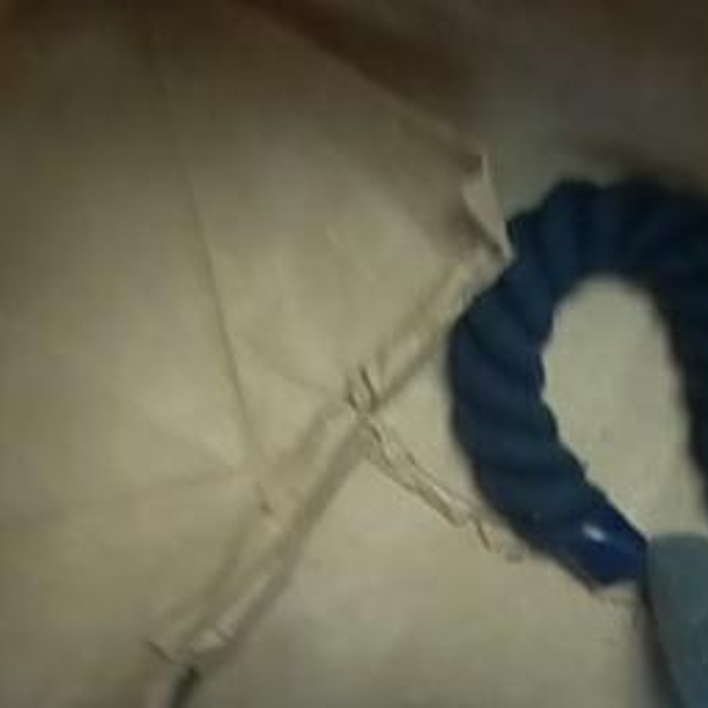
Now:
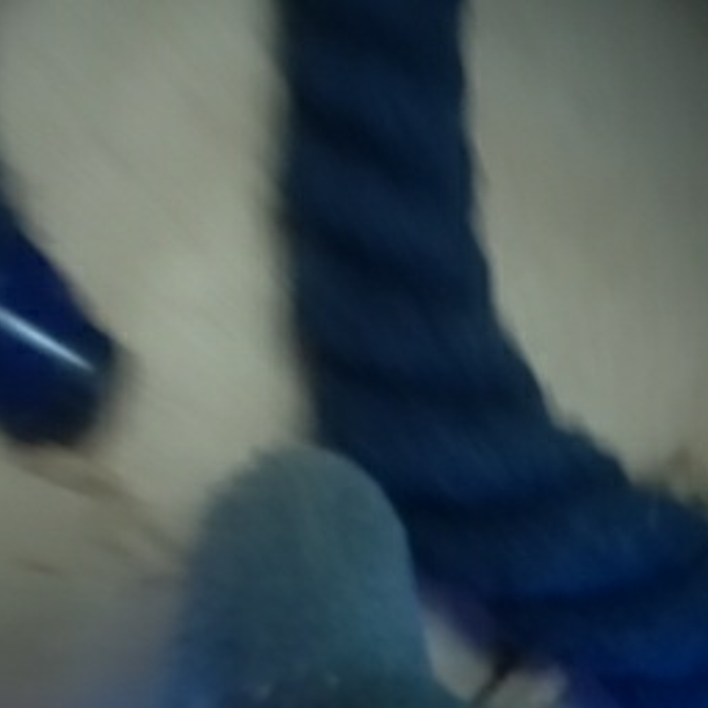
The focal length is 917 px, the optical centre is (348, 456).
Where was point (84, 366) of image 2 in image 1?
[615, 544]
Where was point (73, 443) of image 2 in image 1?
[612, 580]
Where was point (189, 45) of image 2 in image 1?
[637, 380]
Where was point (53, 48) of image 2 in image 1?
[576, 393]
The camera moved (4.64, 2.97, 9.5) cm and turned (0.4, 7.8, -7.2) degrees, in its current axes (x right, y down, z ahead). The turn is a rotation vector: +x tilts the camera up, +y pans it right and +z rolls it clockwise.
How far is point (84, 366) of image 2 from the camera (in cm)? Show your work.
Match in image 1: (615, 544)
Lens distortion: small
With the camera's turn undone = (615, 544) rotated by (-0.4, -7.8, 7.2) degrees = (471, 572)
Parallax in x = 471 - 84 = 387 px
Pixels from centre = 471 - 348 = 123 px
Depth = (focal length × move right - pixels from centre × move ahead) / parallax = (917 × 4.64 - 123 × 9.5) / 387 = (4254.88 - 1168.5) / 387 = 3086.38 / 387 = 8.0 cm
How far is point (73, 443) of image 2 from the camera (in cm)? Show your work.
Match in image 1: (612, 580)
Lens distortion: small
With the camera's turn undone = (612, 580) rotated by (-0.4, -7.8, 7.2) degrees = (464, 607)
Parallax in x = 464 - 73 = 391 px
Pixels from centre = 464 - 348 = 116 px
Depth = (focal length × move right - pixels from centre × move ahead) / parallax = (917 × 4.64 - 116 × 9.5) / 391 = (4254.88 - 1102) / 391 = 3152.88 / 391 = 8.1 cm
